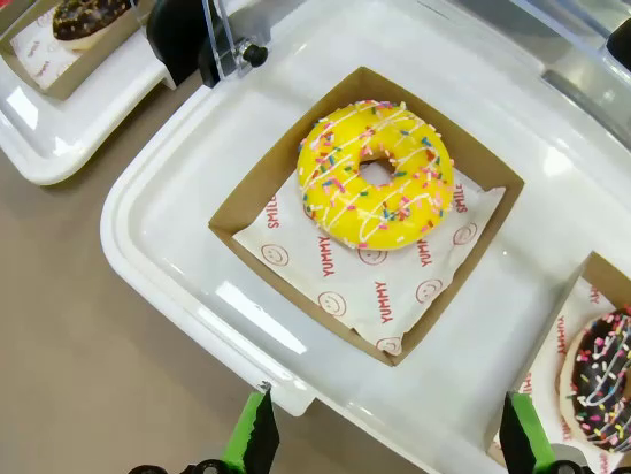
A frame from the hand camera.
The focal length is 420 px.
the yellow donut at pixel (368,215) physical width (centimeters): 9
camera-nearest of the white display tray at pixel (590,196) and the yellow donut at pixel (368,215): yellow donut
